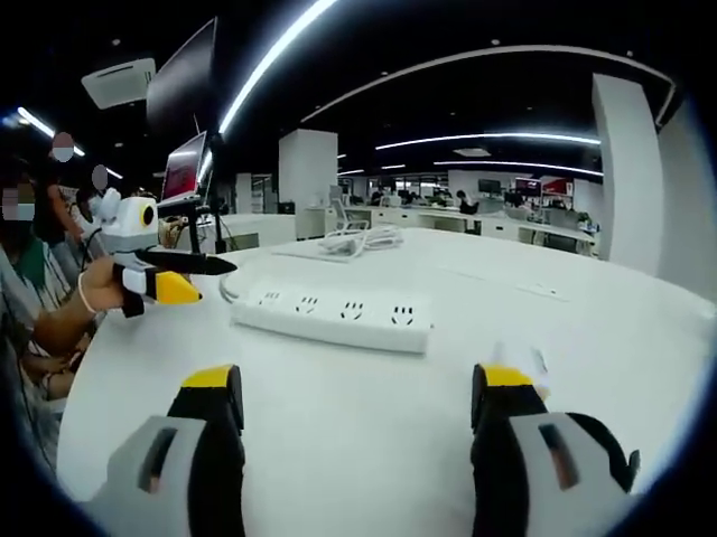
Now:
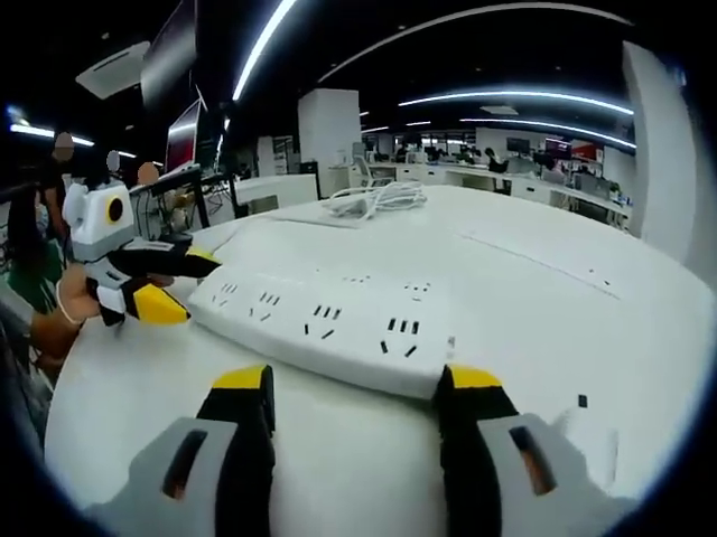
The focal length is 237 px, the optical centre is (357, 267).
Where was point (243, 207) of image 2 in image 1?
[222, 242]
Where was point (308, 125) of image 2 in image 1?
[288, 165]
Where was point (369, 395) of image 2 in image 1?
[385, 355]
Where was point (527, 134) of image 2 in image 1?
[498, 175]
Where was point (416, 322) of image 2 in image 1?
[410, 308]
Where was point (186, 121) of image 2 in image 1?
[189, 148]
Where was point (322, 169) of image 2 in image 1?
[298, 210]
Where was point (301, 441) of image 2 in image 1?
[348, 382]
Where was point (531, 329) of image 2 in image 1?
[487, 320]
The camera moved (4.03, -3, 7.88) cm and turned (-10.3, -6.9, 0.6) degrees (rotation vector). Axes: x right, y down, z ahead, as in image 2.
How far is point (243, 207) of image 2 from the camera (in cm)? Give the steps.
Same point in image 1: (222, 242)
Lens distortion: too large to triangulate
Depth by eye ≈ 179.1 cm
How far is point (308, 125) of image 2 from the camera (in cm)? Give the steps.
Same point in image 1: (288, 165)
Lens distortion: too large to triangulate
Depth by eye ≈ 411.5 cm
